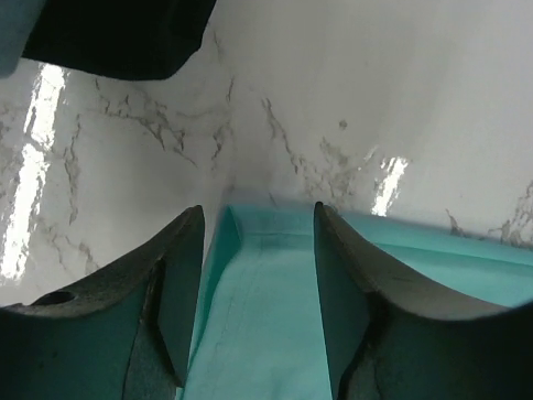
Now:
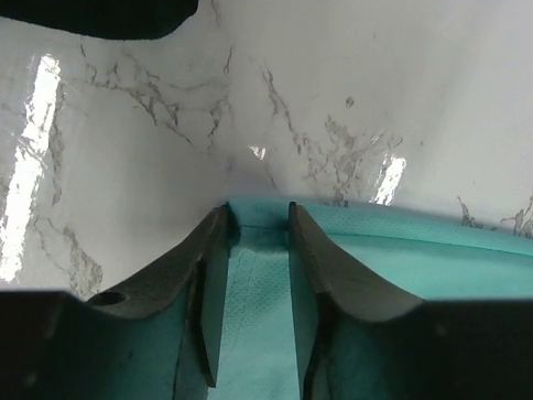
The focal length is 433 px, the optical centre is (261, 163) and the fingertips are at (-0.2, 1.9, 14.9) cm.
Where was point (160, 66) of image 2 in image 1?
[167, 96]
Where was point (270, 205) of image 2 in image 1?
[272, 214]
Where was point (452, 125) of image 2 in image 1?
[439, 143]
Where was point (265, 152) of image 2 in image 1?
[265, 172]
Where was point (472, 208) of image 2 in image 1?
[460, 220]
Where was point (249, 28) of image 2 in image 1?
[249, 60]
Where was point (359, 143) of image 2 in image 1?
[352, 162]
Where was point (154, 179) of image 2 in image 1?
[162, 197]
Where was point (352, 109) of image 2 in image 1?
[346, 131]
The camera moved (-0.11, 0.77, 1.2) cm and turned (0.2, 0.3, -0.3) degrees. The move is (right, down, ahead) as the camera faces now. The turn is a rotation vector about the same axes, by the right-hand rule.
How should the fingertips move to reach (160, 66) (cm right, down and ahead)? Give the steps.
In image 1: (167, 96)
Lens distortion: small
Corrected for the turn = (167, 96) rotated by (-0.2, -0.3, 0.3) degrees = (165, 97)
Shift in y = 97 − 66 = 31 px
Pixels from centre = 97 − 163 = -66 px
Depth = (focal length × move down − pixels from centre × move ahead) / shift = (433 × 0.77 − (-66) × 1.2) / 31 = (333.41 − (-79.2)) / 31 = 412.61 / 31 = 13.3 cm
Right of the camera = (x − centre x) × depth / focal length = (160 − 261) × 13.3 / 433 = -3.1 cm
Down from the camera = (y − centre y) × depth / focal length = (66 − 163) × 13.3 / 433 = -3.0 cm
From the fingertips = (right, down, depth) − fingertips = (-3.1, -3.0, 13.3) − (-0.2, 1.9, 14.9) = (-2.9, -4.9, -1.6) cm
Would the fingertips close on that exact spot? no
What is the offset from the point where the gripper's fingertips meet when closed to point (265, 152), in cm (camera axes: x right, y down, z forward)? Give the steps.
In image 1: (265, 172)
Lens distortion: small
Corrected for the turn = (265, 172) rotated by (-0.2, -0.3, 0.3) degrees = (263, 174)
Shift in y = 174 − 152 = 22 px
Pixels from centre = 174 − 163 = 11 px
Depth = (focal length × move down − pixels from centre × move ahead) / shift = (433 × 0.77 − 11 × 1.2) / 22 = (333.41 − 13.2) / 22 = 320.21 / 22 = 14.6 cm
Right of the camera = (x − centre x) × depth / focal length = (265 − 261) × 14.6 / 433 = 0.1 cm
Down from the camera = (y − centre y) × depth / focal length = (152 − 163) × 14.6 / 433 = -0.4 cm
From the fingertips = (right, down, depth) − fingertips = (0.1, -0.4, 14.6) − (-0.2, 1.9, 14.9) = (0.3, -2.3, -0.3) cm
Would the fingertips close on that exact spot? maybe
